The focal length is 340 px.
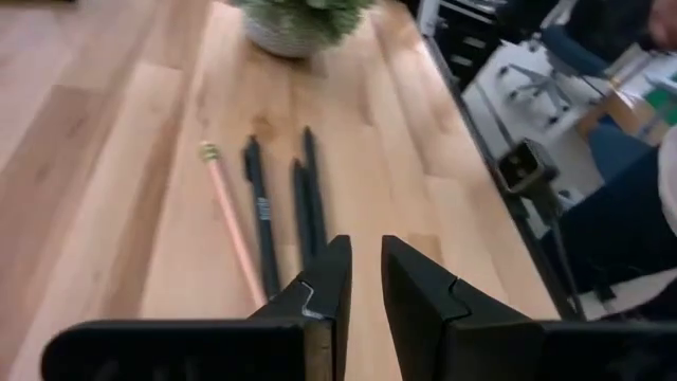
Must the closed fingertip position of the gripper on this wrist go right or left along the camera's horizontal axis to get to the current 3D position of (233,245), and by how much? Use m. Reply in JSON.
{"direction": "left", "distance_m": 0.079}

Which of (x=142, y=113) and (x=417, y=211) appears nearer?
(x=142, y=113)

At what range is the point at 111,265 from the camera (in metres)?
0.186

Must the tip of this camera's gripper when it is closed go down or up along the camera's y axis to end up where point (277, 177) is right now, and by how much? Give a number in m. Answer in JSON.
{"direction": "up", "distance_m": 0.032}

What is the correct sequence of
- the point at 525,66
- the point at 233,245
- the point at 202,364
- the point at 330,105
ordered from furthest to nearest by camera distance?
the point at 525,66 → the point at 330,105 → the point at 233,245 → the point at 202,364

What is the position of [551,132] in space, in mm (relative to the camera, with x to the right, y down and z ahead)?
(1488, -428, 2396)

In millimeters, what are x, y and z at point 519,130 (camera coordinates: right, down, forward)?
(1179, -413, 2240)

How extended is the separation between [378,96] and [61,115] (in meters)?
0.288

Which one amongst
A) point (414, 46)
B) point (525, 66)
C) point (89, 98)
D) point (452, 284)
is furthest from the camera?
point (525, 66)

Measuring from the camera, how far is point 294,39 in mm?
324

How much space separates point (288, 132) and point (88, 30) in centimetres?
19.0

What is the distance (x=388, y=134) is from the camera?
13.87 inches

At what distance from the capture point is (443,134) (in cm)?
39.1

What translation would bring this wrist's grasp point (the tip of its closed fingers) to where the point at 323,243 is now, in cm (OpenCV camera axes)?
(-2.2, 1.6, 12.8)

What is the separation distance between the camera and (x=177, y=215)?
8.57 inches

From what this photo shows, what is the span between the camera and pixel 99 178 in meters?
0.214

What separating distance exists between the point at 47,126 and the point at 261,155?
140mm

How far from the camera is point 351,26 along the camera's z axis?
319 millimetres

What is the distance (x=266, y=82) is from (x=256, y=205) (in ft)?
0.498

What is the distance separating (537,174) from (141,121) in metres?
0.347

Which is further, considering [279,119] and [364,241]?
[279,119]

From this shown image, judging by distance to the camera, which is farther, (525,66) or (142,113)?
(525,66)

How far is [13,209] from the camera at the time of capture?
0.186 meters

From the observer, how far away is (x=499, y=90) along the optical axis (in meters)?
2.523

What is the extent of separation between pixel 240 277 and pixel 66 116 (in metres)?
0.165

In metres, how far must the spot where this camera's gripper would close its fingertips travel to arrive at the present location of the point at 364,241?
0.150

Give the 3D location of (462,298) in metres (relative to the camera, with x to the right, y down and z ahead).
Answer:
(0.023, 0.020, 0.065)
